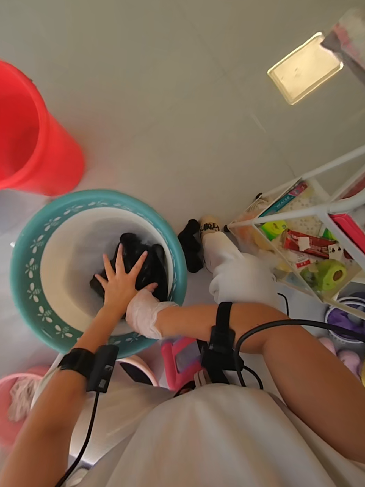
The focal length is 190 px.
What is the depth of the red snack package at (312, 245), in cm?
53.8
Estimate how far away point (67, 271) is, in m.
0.415
